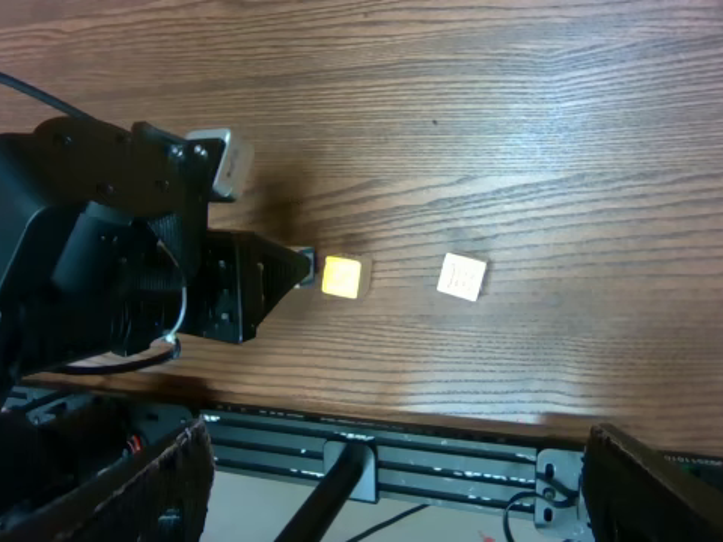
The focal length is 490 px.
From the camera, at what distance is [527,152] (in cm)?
35.7

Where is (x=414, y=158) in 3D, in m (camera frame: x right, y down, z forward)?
(0.043, -0.089, 0.387)

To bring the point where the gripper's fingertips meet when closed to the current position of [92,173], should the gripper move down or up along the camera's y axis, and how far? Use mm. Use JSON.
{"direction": "up", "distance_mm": 71}

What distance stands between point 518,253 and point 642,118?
127mm

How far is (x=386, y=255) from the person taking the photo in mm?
404

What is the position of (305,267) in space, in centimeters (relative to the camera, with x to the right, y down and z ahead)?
(-4.3, -0.3, 38.5)

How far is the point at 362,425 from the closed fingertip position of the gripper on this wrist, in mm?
337

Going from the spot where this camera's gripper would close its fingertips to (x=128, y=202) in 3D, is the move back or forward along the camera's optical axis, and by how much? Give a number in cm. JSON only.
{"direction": "forward", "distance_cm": 9.8}

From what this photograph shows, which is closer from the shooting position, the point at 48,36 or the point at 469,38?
the point at 469,38

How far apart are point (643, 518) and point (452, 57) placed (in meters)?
0.359

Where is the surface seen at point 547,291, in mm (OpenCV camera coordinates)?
(142, 15, 363)

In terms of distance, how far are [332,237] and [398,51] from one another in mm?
158

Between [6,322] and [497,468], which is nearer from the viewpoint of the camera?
[6,322]

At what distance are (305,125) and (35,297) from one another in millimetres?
269

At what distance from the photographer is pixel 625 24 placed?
32.5cm

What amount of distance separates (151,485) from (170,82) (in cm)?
45.4

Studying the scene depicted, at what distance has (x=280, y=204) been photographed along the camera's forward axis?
1.416ft

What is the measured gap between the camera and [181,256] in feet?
0.793

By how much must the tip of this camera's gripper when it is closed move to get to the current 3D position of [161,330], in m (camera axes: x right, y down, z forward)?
(-0.115, -0.002, 0.180)

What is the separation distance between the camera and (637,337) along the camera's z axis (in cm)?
34.5

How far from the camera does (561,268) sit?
35.8cm

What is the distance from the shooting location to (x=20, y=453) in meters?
0.376

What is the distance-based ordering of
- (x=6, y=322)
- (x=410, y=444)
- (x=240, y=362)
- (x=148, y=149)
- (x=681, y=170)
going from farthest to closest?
(x=240, y=362) > (x=410, y=444) > (x=681, y=170) > (x=148, y=149) > (x=6, y=322)

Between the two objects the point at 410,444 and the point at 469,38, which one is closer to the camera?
the point at 469,38

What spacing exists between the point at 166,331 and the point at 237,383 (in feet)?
0.671

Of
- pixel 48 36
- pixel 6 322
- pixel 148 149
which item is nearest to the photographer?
pixel 6 322

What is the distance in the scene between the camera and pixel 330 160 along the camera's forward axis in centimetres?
41.1
